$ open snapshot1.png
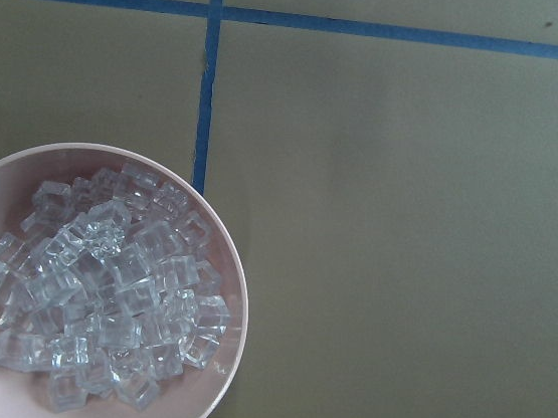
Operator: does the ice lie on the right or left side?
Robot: Left.
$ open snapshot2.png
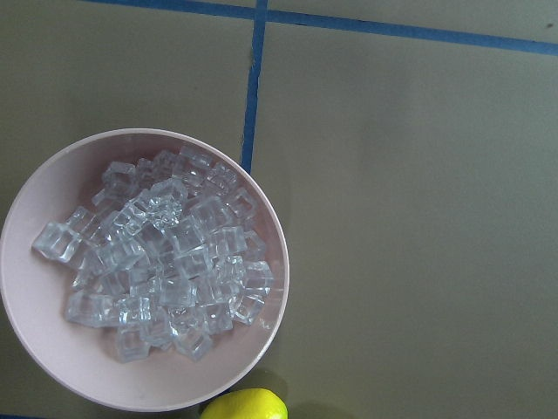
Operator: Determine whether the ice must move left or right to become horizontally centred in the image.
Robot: Right.
